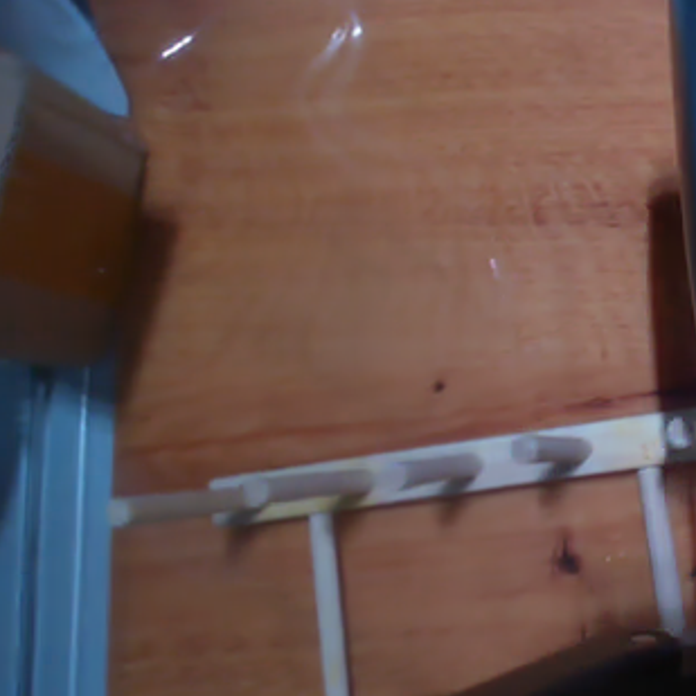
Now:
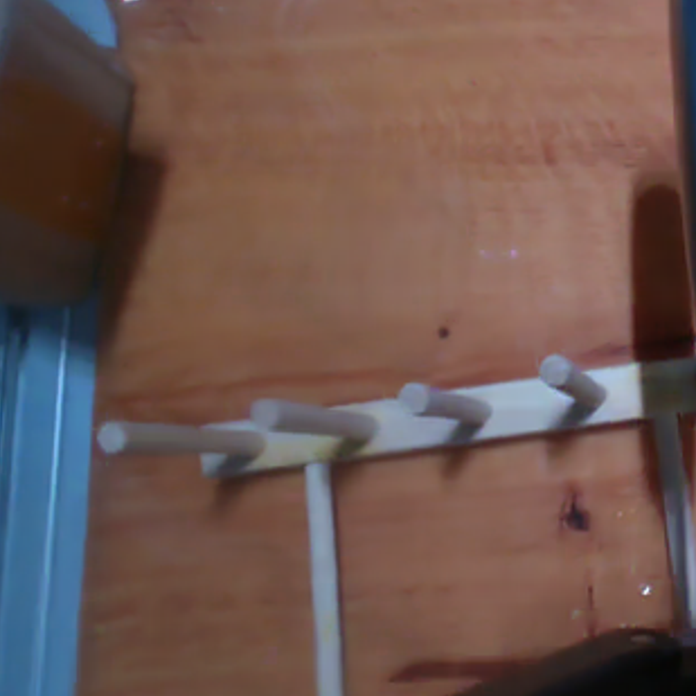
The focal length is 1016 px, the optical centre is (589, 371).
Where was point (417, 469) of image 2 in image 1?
[416, 517]
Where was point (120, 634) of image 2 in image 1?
[141, 673]
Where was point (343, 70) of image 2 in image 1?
[343, 136]
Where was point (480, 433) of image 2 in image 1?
[474, 484]
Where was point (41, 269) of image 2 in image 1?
[62, 333]
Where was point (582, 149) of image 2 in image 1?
[570, 210]
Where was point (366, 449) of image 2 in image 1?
[366, 500]
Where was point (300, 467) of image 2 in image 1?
[305, 517]
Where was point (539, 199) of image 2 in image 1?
[529, 258]
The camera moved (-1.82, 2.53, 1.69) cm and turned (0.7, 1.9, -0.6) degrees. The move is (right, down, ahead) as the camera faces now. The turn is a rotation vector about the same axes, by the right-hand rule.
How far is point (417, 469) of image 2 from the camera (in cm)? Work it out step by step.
Same point in image 1: (416, 517)
Lens distortion: small
Corrected for the turn = (416, 517) rotated by (-0.7, -1.9, 0.6) degrees = (379, 529)
Shift in y = 529 − 469 = 60 px
Pixels from centre = 529 − 371 = 158 px
Depth = (focal length × move down − pixels from centre × move ahead) ÷ shift = (1016 × 2.53 − 158 × 1.69) ÷ 60 = (2570.48 − 267.02) ÷ 60 = 2303.46 ÷ 60 = 38.4 cm
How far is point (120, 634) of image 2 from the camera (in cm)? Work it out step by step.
Same point in image 1: (141, 673)
Lens distortion: small
Corrected for the turn = (141, 673) rotated by (-0.7, -1.9, 0.6) degrees = (95, 686)
Shift in y = 686 − 634 = 52 px
Pixels from centre = 686 − 371 = 315 px
Depth = (focal length × move down − pixels from centre × move ahead) ÷ shift = (1016 × 2.53 − 315 × 1.69) ÷ 52 = (2570.48 − 532.35) ÷ 52 = 2038.13 ÷ 52 = 39.2 cm
